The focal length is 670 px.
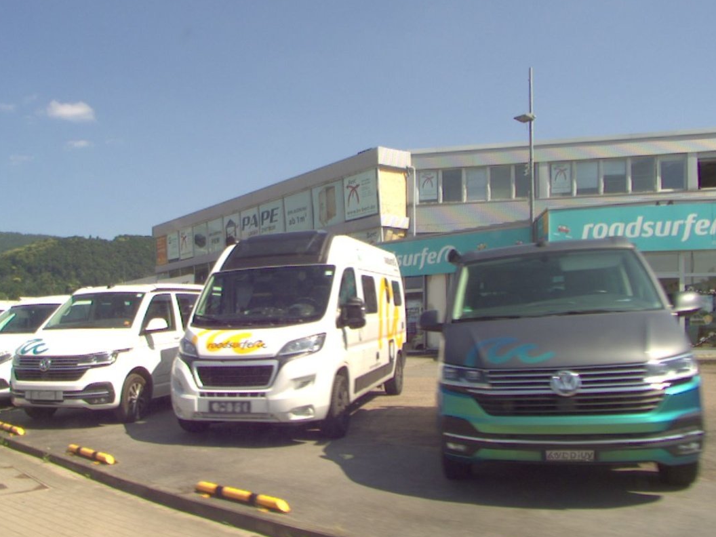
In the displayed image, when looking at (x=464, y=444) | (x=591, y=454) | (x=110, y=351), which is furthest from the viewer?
(x=110, y=351)

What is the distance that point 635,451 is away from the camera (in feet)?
15.6

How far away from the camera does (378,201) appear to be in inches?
1520

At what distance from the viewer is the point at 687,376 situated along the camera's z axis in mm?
4953

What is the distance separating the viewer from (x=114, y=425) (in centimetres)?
862

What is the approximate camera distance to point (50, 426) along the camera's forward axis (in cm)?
855

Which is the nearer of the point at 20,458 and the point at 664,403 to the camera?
the point at 664,403

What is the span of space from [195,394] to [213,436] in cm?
88

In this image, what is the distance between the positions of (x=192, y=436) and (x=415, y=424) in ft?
9.30

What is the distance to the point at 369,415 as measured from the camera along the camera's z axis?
926 cm

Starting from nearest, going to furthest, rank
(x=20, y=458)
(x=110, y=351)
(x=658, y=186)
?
(x=20, y=458)
(x=110, y=351)
(x=658, y=186)

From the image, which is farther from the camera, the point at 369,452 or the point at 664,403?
the point at 369,452

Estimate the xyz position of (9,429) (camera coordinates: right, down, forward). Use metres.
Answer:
(-4.64, 2.04, 8.15)

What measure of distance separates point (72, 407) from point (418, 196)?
33.1 metres

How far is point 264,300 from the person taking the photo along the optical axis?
933cm

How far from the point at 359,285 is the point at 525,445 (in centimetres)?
435

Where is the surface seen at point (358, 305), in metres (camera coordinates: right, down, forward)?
(-0.01, 0.43, 8.05)

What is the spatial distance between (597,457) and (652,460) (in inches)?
13.1

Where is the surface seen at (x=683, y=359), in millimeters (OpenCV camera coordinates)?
(2263, 639, 5129)

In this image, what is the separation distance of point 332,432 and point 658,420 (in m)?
3.62

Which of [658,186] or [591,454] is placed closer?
[591,454]

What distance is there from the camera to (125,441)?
746cm

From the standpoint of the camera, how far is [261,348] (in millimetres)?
7260
